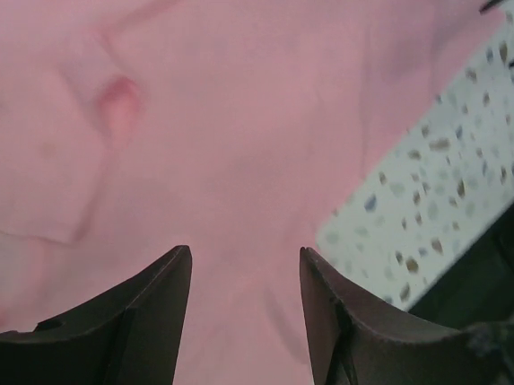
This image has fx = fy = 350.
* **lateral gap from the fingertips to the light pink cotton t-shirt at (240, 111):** left: 1.0 cm
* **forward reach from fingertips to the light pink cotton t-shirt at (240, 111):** 18.3 cm
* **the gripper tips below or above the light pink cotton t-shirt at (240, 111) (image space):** below
